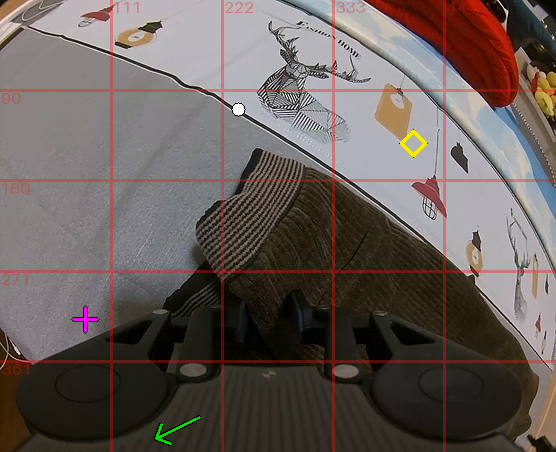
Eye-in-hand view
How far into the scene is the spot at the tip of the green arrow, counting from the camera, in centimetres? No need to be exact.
3 cm
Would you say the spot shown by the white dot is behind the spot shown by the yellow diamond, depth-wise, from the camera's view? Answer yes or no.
no
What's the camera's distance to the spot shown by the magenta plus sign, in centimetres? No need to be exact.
16 cm
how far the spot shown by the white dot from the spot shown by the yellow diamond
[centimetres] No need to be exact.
26 cm
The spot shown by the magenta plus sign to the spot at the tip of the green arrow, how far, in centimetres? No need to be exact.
19 cm
